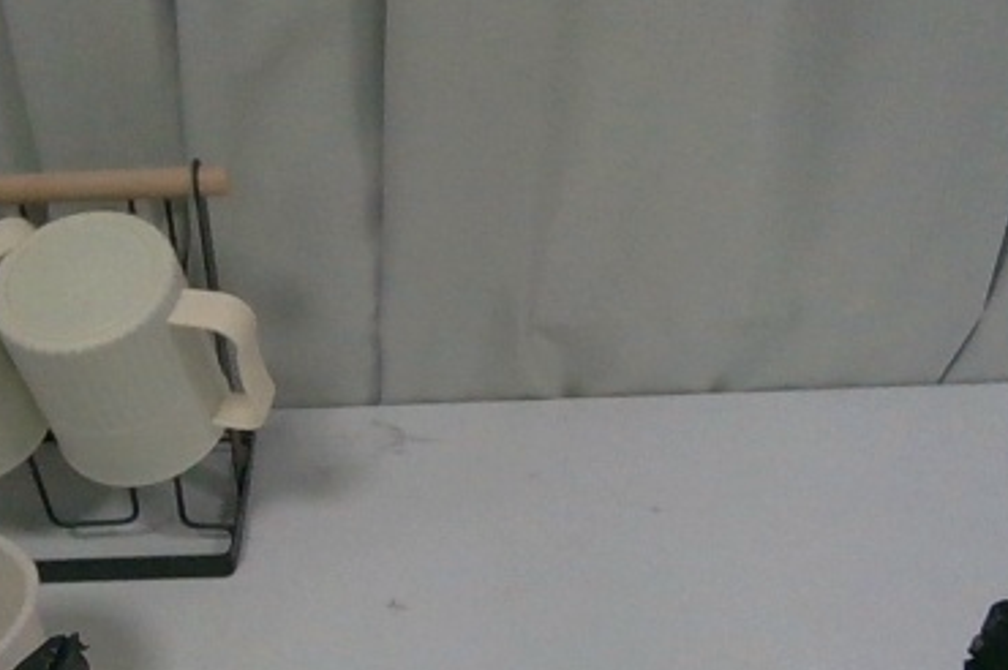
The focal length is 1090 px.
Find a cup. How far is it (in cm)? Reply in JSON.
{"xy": [102, 320], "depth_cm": 41.0}
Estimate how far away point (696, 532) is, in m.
0.53
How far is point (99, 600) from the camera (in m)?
0.50
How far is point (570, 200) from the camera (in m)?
0.55
